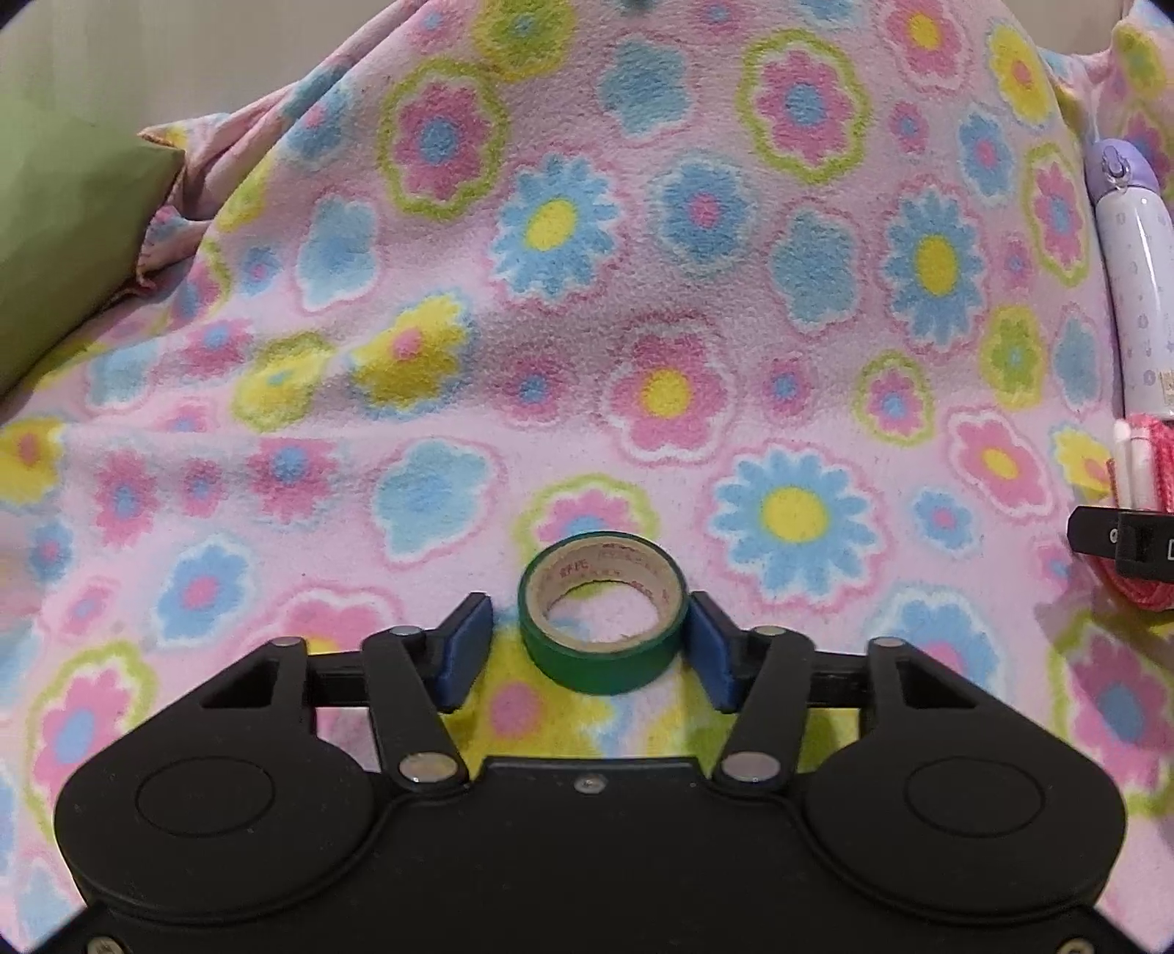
For a 20 mm opening, is the green tape roll narrow enough? Yes or no?
no
Distance of the flowery blanket seen at column 752, row 286 relative to the green tape roll seen at column 617, row 667?
~175 mm
Who's closer to the camera, the green tape roll or the flowery blanket?
The green tape roll is closest.
